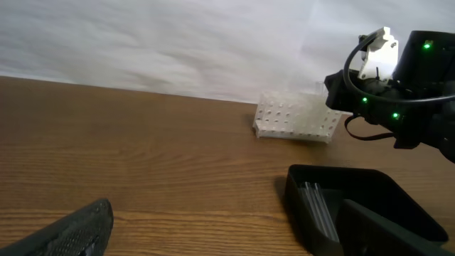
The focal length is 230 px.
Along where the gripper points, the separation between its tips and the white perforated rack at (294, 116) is 39 cm.
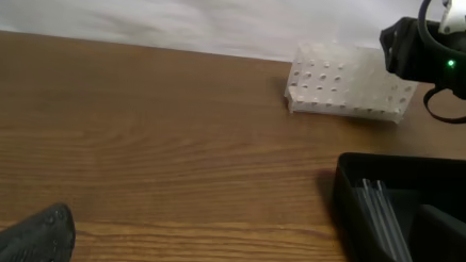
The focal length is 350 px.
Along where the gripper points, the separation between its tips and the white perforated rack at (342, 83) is 39 cm.
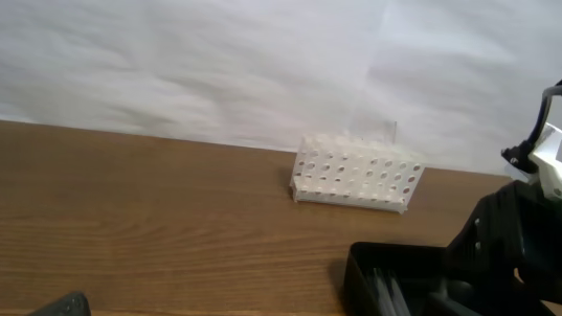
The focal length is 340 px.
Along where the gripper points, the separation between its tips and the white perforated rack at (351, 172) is 39 cm.
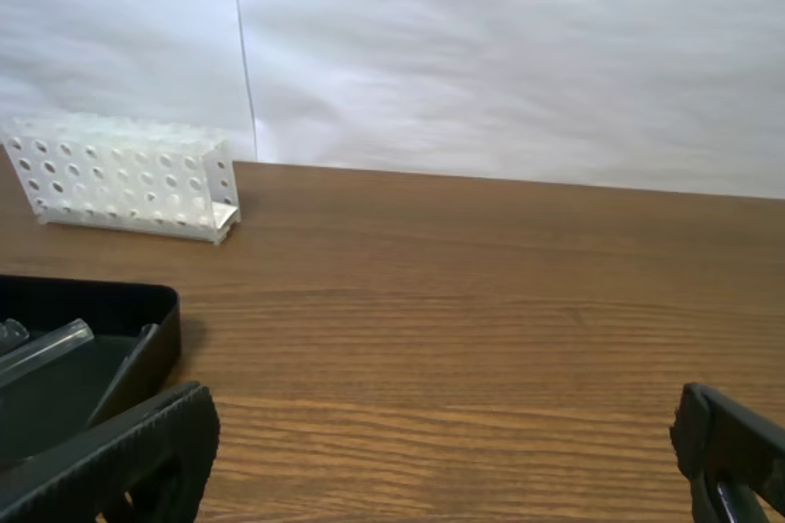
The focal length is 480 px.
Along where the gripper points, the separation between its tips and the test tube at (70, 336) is 18 cm.
